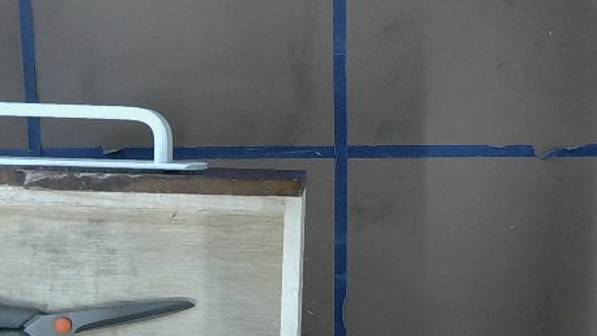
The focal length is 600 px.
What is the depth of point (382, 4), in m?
0.465
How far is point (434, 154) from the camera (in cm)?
48.1
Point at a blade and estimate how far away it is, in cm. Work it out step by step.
Location: (124, 313)
Edge pixels: (25, 331), (187, 298)
Apparent span = √((187 − 25)² + (331 − 298)²) = 165 px
True span ≈ 9.7 cm
Distance = focal length × true span ÷ apparent span = 600 × 9.7 ÷ 165 = 35.3 cm
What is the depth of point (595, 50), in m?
0.468
